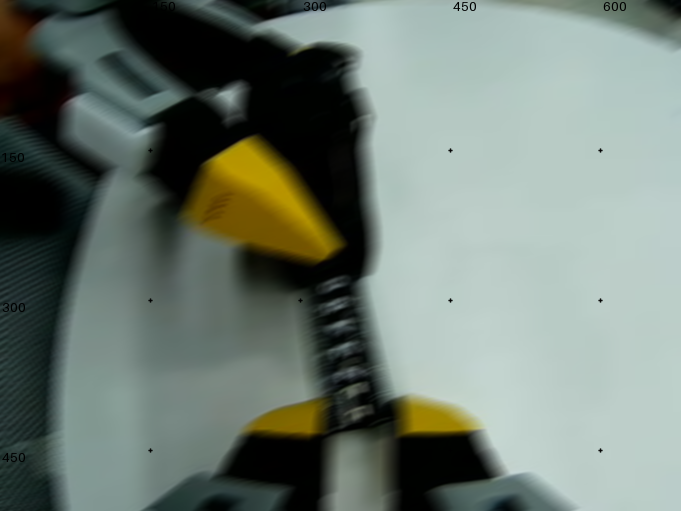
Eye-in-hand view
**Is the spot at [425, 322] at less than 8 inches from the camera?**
yes

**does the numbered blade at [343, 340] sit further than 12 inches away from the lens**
no

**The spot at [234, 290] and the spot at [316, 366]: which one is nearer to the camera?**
the spot at [316, 366]

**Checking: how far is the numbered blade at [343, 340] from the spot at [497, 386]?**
approx. 2.6 inches

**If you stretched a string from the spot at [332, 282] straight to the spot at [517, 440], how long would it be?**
approx. 4.1 inches

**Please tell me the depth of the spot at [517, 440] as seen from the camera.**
approx. 4.2 inches

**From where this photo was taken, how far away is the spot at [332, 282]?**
approx. 5.6 inches

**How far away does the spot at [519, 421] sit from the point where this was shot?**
approx. 4.4 inches

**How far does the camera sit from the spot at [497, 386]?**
approx. 4.7 inches

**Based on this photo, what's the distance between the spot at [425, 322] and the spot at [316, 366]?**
approx. 2.0 inches

